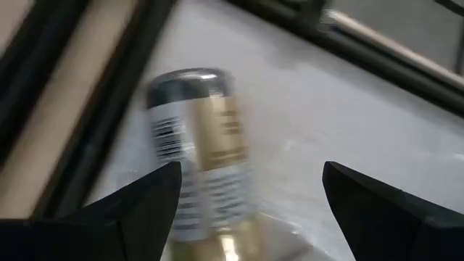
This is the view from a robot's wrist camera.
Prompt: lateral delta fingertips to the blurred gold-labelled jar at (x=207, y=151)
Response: 23 mm left

